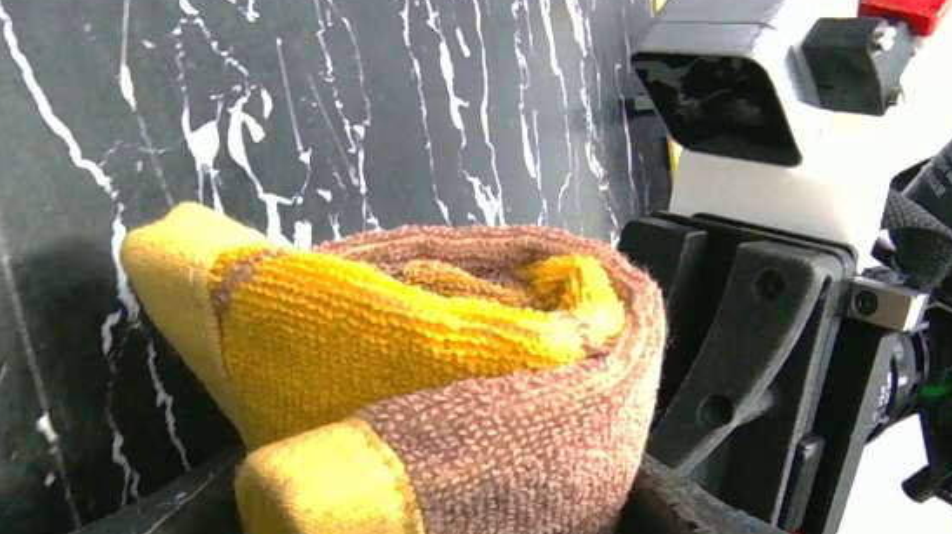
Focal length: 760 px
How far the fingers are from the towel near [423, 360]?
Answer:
~5.4 centimeters
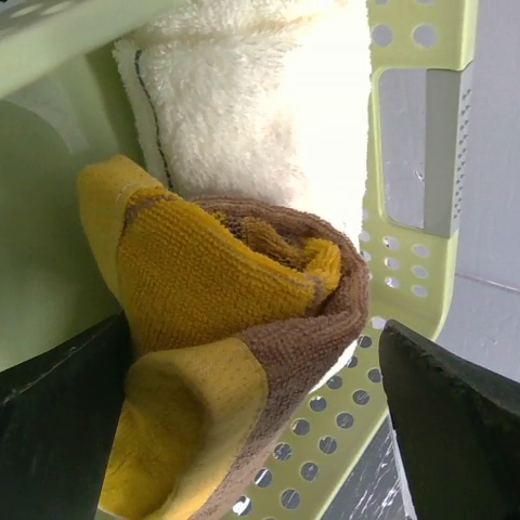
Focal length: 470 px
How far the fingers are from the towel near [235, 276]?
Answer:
~4.7 centimeters
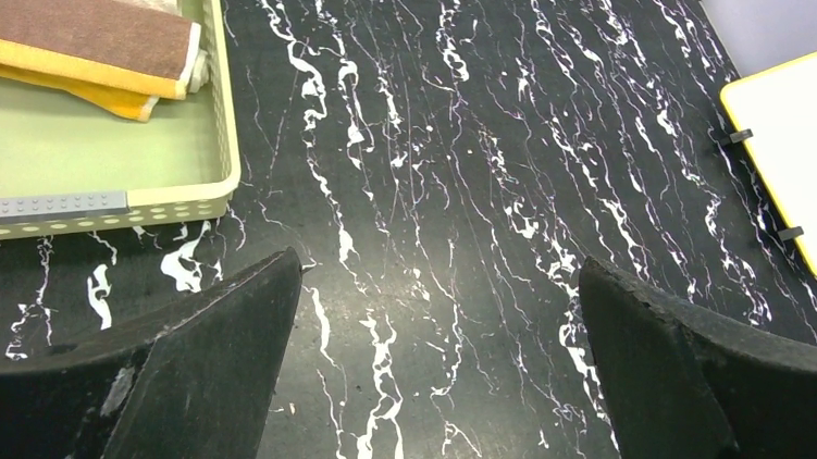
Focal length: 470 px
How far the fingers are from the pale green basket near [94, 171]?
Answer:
~33.0 centimeters
